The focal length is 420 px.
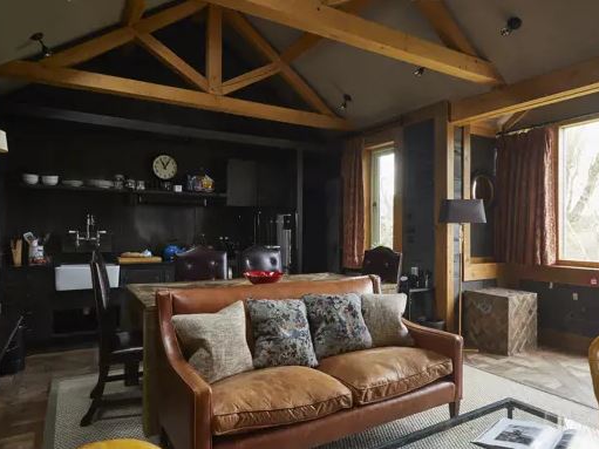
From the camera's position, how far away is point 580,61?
3476 mm

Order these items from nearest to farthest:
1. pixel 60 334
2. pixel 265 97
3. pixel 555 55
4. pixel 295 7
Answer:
pixel 295 7, pixel 555 55, pixel 60 334, pixel 265 97

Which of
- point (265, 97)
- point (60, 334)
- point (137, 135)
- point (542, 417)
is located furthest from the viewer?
point (265, 97)

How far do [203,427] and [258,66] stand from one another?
17.3 ft

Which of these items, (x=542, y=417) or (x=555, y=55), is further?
(x=555, y=55)

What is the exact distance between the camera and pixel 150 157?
534cm

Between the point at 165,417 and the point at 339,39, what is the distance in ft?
9.23

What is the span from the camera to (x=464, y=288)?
467 centimetres

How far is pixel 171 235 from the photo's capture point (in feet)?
18.0

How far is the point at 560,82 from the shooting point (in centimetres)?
361

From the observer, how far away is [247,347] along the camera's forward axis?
2.32 meters

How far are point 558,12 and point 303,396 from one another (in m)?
3.41

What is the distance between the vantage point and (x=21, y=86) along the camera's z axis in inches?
174

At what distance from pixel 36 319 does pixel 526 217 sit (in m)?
5.25

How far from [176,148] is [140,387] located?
3278 millimetres

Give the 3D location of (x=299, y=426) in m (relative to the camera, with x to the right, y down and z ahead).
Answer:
(0.00, 0.94, 1.97)

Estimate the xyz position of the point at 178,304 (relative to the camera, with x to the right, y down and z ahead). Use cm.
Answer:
(-67, 44, 231)

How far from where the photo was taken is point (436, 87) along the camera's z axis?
4.50m

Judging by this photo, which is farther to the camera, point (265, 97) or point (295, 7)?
point (265, 97)

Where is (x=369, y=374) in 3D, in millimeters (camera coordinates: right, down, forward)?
(370, 793, 2227)

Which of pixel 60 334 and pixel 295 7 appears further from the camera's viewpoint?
pixel 60 334

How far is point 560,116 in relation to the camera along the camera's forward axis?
4.46 meters

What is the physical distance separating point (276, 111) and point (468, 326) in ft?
10.9
